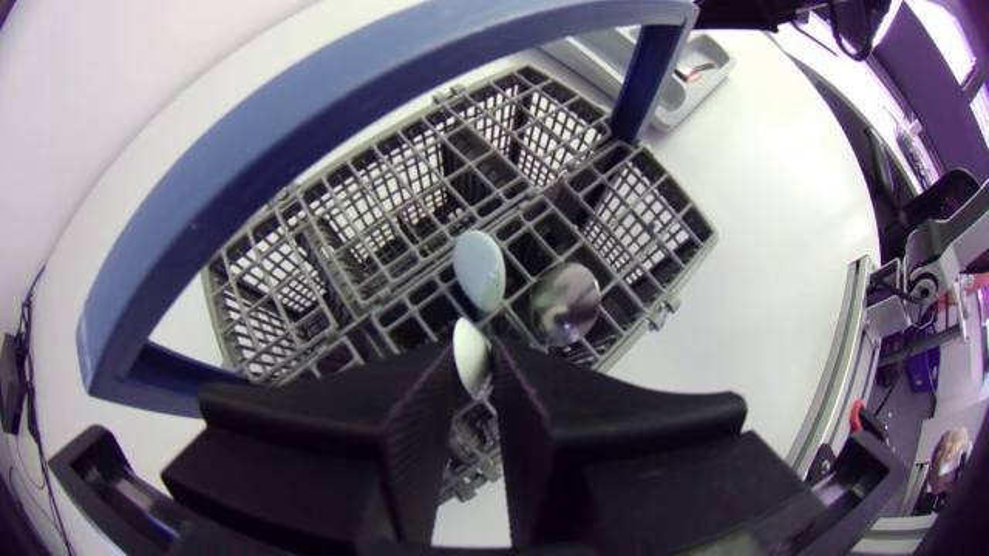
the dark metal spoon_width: 1.0 inches
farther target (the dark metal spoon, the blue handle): the dark metal spoon
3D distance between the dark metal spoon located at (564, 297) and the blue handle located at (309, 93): 3.9 inches
